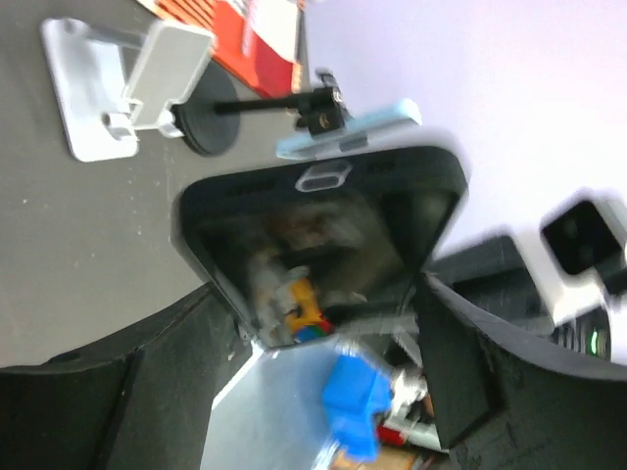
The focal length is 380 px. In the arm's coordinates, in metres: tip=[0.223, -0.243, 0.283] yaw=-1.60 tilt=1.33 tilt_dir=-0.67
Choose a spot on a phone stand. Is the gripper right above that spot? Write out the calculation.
Phone stand: at (88, 108)
Going straight down, the gripper lands at: (320, 284)
Error right in the picture ≈ 0.078 m, after correcting for the viewing angle (in raw pixels, the point is left of the landing spot)
Error up in the picture ≈ 0.133 m
Picture right, in the arm's axes = (cos(yaw), sin(yaw)) = (cos(-1.60), sin(-1.60)) = (-0.029, -1.000)
Picture up, in the arm's axes = (-sin(yaw), cos(yaw)) = (1.000, -0.029)
Move = error right * picture right + error up * picture up = 0.078 * (-0.029, -1.000) + 0.133 * (1.000, -0.029) = (0.131, -0.082) m
Goal = tip + move = (0.223, -0.243) + (0.131, -0.082) = (0.354, -0.325) m
Length of the move = sqrt(0.131^2 + (-0.082)^2) = 0.155 m
Lined up (within 0.02 m)? 0.155 >= 0.02, so no
